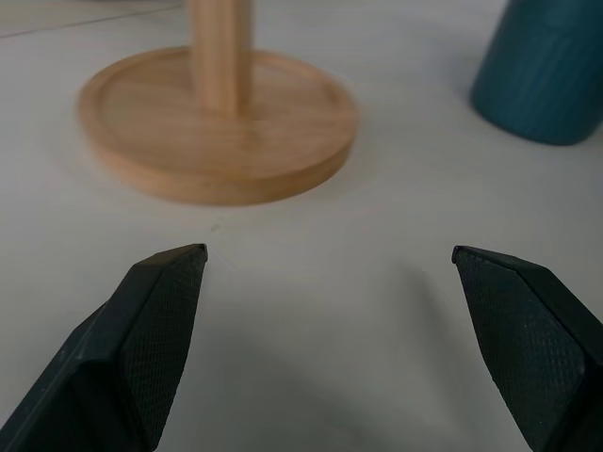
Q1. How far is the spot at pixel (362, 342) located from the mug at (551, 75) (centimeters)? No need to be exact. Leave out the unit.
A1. 17

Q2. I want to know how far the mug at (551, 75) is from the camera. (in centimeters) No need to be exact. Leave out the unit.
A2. 18

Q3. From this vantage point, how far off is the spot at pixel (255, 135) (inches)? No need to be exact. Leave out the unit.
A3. 6

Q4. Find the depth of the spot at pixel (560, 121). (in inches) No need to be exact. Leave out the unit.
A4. 8

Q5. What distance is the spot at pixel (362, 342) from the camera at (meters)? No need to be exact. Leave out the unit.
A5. 0.11

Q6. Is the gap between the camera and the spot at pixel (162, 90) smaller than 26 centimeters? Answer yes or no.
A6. yes

